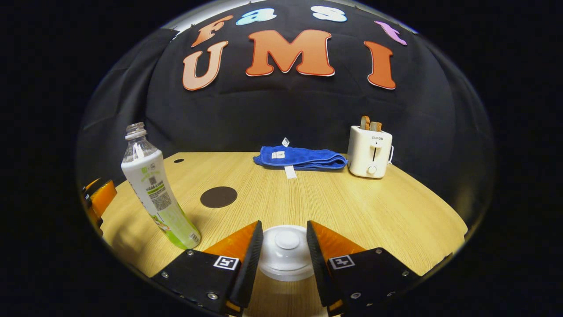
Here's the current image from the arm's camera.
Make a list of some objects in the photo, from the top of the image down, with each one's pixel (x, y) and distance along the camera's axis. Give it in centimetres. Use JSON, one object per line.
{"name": "white toaster", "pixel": [370, 152], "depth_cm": 39.3}
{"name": "blue towel", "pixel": [301, 159], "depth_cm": 53.1}
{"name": "black round coaster", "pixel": [219, 197], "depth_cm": 31.0}

